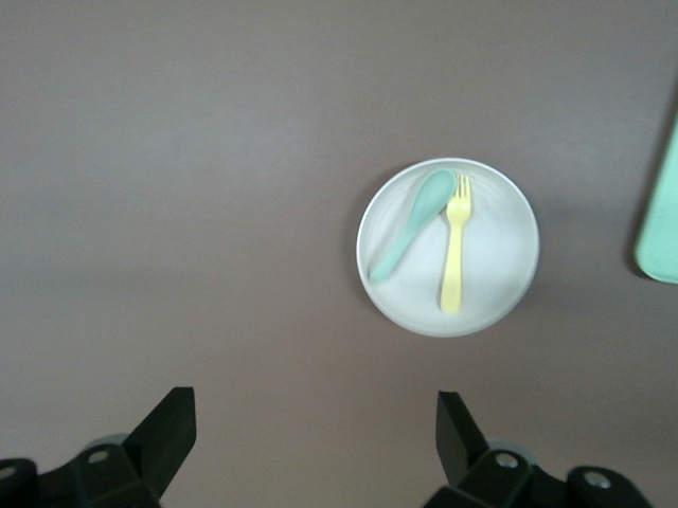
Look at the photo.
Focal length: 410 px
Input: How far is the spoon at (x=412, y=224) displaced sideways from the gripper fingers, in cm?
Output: Right 8.6 centimeters
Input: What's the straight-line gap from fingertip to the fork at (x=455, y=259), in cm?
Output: 33.0 centimeters
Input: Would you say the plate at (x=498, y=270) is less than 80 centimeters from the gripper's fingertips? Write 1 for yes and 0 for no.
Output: 1
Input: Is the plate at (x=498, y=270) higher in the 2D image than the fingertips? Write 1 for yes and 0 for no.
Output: 1
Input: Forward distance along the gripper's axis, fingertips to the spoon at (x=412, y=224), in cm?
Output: 28.9 centimeters
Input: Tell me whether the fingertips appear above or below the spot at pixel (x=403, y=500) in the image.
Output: Above
